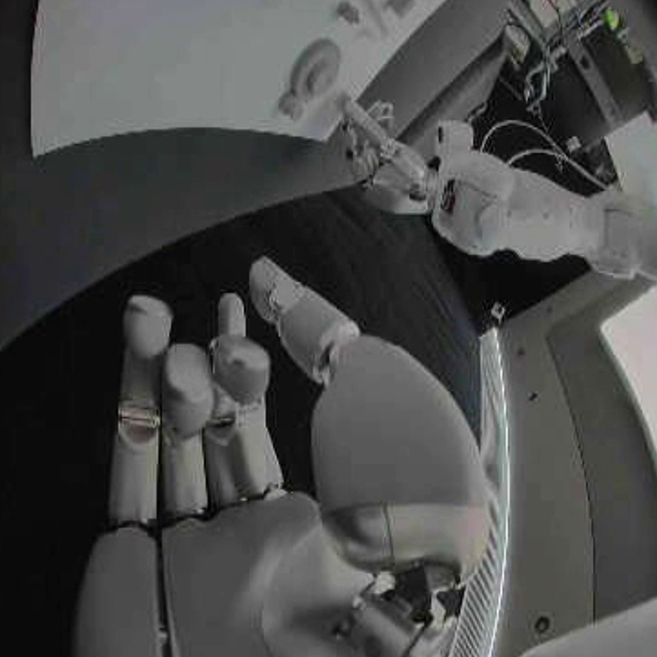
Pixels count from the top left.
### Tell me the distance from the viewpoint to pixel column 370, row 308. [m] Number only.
1.466

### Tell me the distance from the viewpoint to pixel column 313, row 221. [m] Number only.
1.354

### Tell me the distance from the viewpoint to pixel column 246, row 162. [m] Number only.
0.279

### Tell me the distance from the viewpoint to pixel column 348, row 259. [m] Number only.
1.462

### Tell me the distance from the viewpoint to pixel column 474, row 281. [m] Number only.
2.953

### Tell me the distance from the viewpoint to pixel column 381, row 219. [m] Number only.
1.961

